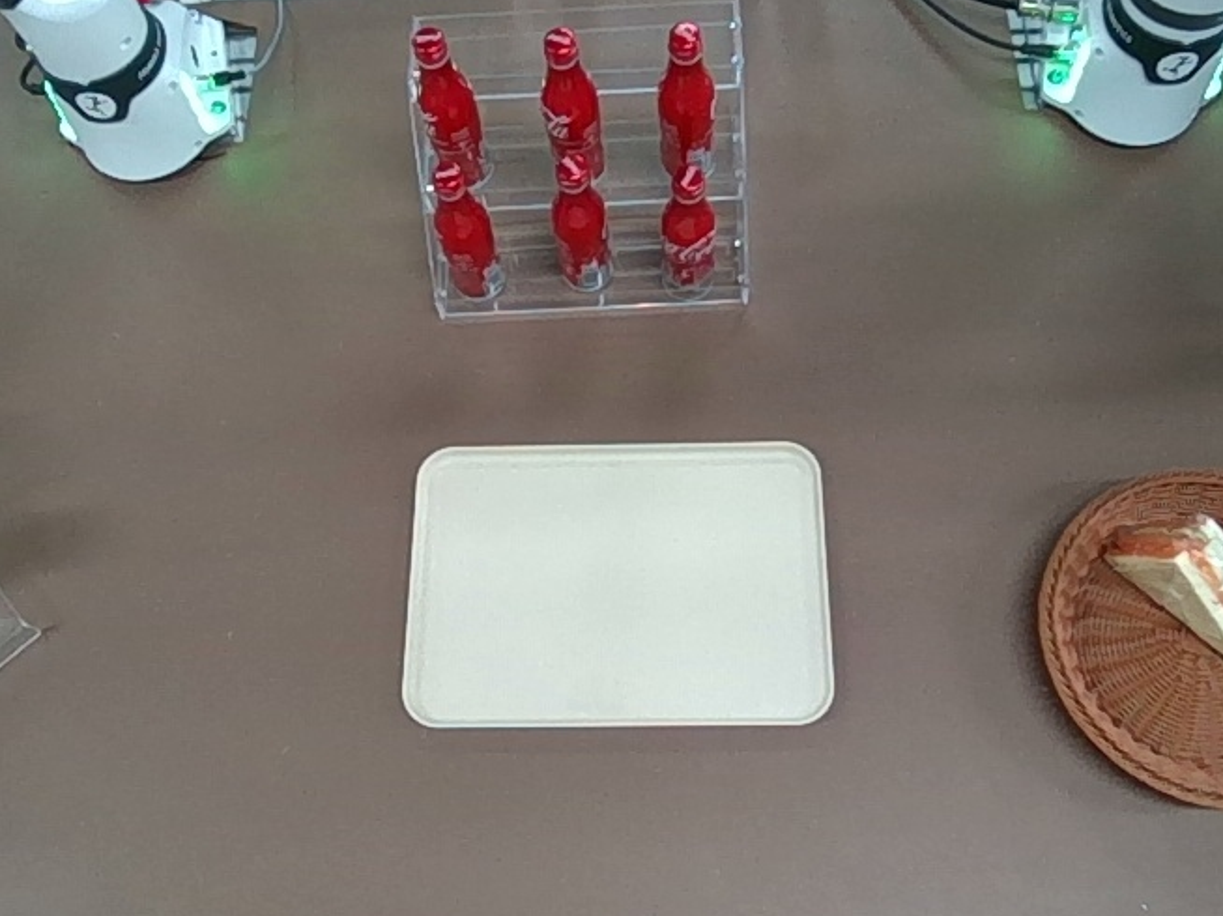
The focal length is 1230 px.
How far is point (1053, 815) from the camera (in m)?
1.02
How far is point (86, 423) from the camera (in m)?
1.20
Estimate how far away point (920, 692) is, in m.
1.06
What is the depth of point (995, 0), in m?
1.33
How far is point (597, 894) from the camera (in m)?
1.01
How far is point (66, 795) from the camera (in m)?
1.06
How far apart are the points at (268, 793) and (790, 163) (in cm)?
79.2
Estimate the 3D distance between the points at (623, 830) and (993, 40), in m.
0.91
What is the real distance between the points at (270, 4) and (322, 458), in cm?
56.4
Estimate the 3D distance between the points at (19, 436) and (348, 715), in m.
0.45
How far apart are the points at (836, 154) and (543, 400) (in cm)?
40.7
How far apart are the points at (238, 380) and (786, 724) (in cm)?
62.5
